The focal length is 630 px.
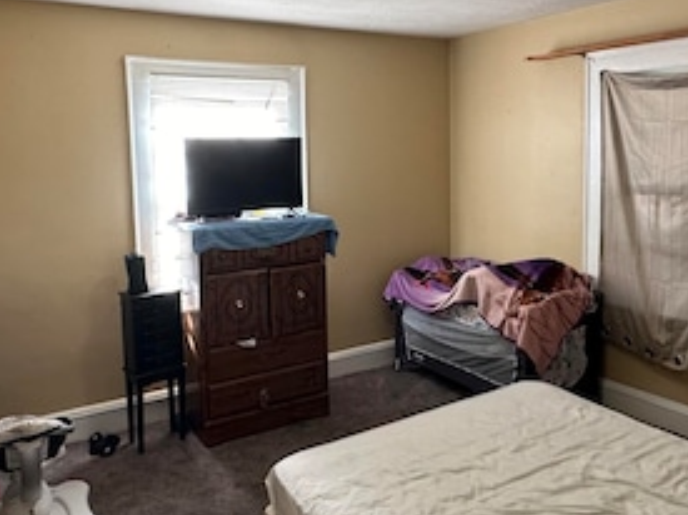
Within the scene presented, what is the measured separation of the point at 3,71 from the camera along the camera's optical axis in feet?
10.2

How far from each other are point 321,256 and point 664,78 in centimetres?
205

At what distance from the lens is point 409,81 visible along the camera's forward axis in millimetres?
4403

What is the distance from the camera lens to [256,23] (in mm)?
3765

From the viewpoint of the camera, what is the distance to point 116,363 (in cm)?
365

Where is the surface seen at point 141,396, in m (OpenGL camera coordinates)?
(-1.08, -0.72, -3.44)

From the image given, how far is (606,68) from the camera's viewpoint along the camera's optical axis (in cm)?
343

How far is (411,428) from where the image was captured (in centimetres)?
249

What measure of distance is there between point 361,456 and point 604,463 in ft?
2.70

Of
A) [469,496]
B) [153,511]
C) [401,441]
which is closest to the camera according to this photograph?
[469,496]

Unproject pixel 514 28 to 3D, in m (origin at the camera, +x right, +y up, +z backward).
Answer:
(1.11, 1.51, -4.02)

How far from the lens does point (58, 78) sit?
128 inches

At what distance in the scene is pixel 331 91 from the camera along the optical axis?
410 centimetres

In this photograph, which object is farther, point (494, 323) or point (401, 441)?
point (494, 323)

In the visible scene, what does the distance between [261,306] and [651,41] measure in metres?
2.50

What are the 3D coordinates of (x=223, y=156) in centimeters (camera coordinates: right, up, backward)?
(-68, 59, -357)

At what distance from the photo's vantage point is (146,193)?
359 centimetres

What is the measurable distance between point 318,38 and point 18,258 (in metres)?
2.21

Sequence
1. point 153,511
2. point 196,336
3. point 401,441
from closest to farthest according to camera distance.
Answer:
point 401,441, point 153,511, point 196,336

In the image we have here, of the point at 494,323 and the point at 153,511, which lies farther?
the point at 494,323

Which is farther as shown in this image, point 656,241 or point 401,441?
point 656,241

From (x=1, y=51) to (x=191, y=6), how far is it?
0.97 metres

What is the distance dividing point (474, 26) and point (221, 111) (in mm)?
1743
